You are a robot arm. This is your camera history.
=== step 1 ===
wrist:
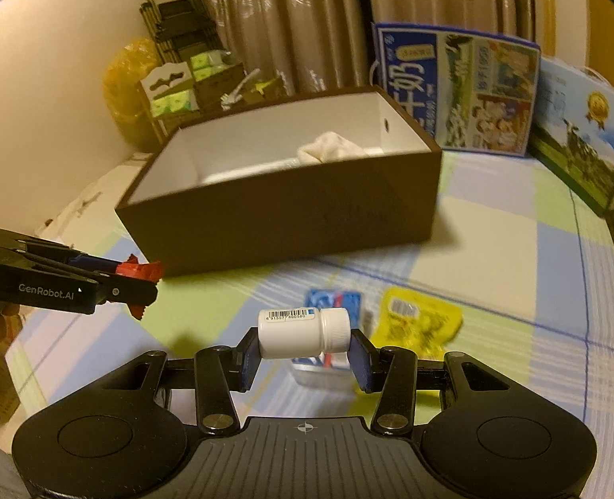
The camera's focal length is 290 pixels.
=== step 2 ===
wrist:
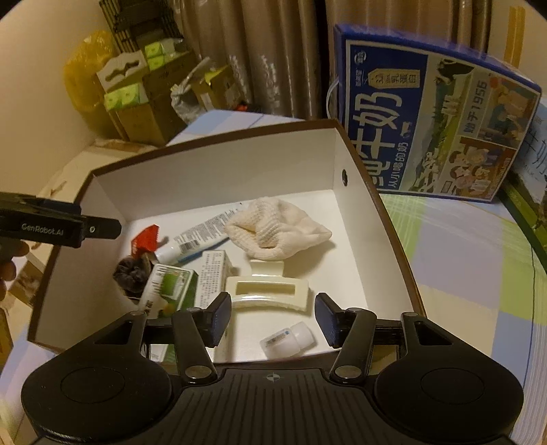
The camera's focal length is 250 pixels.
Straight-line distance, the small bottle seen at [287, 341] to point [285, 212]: 0.131 m.
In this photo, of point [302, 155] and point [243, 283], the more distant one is point [302, 155].
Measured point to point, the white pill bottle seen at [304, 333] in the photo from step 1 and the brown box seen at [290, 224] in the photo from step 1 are 0.185 m apart.
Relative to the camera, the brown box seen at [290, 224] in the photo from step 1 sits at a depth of 0.301 m.
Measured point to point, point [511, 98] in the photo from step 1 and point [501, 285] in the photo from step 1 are 0.334 m apart.
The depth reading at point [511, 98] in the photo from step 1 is 0.361 m.
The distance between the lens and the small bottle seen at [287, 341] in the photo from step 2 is 0.234 m.
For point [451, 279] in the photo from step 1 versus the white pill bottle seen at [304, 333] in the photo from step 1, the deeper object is point [451, 279] in the photo from step 1.
